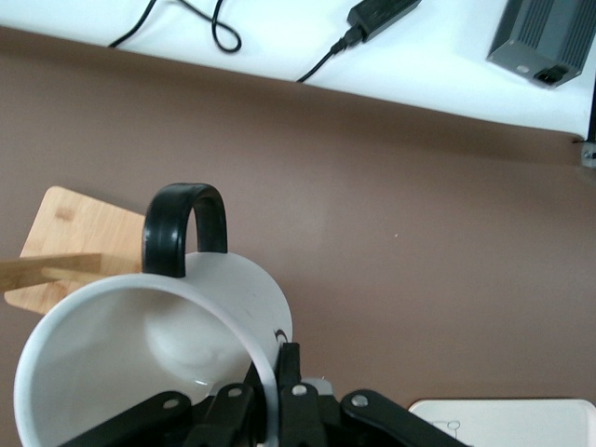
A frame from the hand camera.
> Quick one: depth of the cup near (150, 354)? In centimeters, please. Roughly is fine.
18
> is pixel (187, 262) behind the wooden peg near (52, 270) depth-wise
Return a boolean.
false
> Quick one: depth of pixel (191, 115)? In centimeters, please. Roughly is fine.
50
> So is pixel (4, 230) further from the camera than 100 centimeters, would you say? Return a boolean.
false
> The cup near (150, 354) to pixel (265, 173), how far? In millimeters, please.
357
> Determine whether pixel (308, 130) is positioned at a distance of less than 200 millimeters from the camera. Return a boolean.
false
